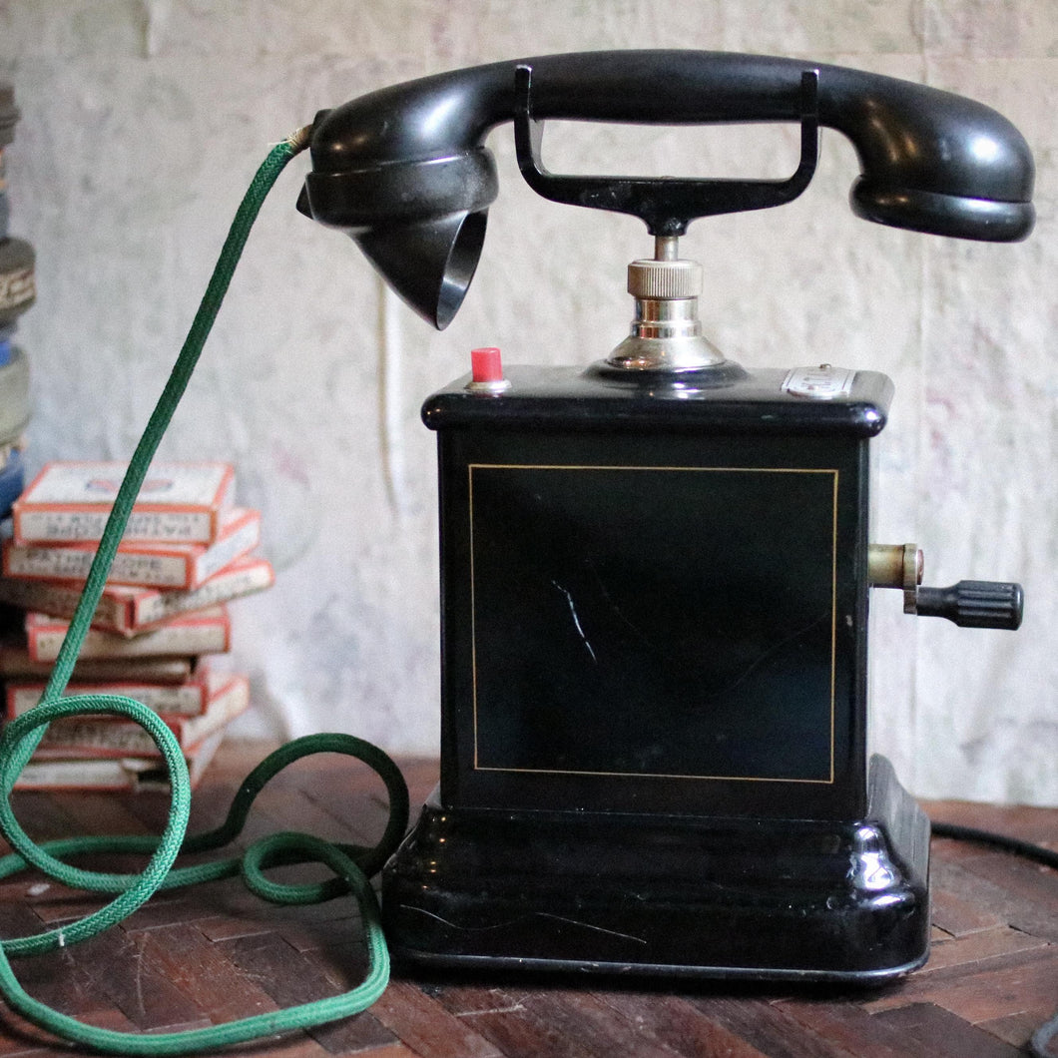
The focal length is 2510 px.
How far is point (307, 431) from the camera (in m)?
1.10
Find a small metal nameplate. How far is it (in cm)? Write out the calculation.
Position in the image: (818, 382)
Edges: (783, 382), (851, 381)
Size in pixels = √((851 − 783)² + (382 − 381)²) = 68 px
True size ≈ 2.3 cm
Distance = focal length × true size ÷ size in pixels = 2510 × 2.3 ÷ 68 = 84.9 cm
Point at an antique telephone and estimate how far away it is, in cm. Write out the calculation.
Position in the image: (660, 546)
Edges: (648, 51), (673, 971)
Size in pixels = √((673 − 648)² + (971 − 51)²) = 920 px
True size ≈ 30.4 cm
Distance = focal length × true size ÷ size in pixels = 2510 × 30.4 ÷ 920 = 82.9 cm
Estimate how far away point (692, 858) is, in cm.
83.1
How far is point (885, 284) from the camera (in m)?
1.03
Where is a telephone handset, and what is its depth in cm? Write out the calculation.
Position in the image: (452, 173)
Edges: (314, 168), (1018, 136)
Size in pixels = √((1018 − 314)² + (168 − 136)²) = 705 px
True size ≈ 22.9 cm
Distance = focal length × true size ÷ size in pixels = 2510 × 22.9 ÷ 705 = 81.5 cm
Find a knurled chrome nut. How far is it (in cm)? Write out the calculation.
Position in the image: (665, 279)
Edges: (629, 279), (701, 279)
Size in pixels = 701 − 629 = 72 px
True size ≈ 2.4 cm
Distance = focal length × true size ÷ size in pixels = 2510 × 2.4 ÷ 72 = 83.7 cm
